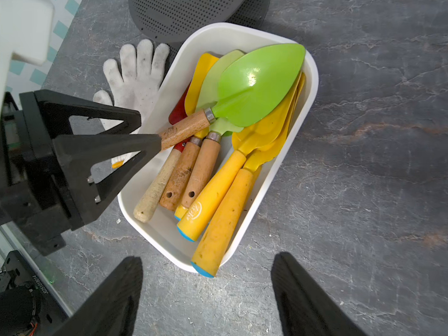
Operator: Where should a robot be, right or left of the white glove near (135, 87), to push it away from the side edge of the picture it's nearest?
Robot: Left.
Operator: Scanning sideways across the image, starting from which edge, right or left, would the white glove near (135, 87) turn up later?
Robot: Right.
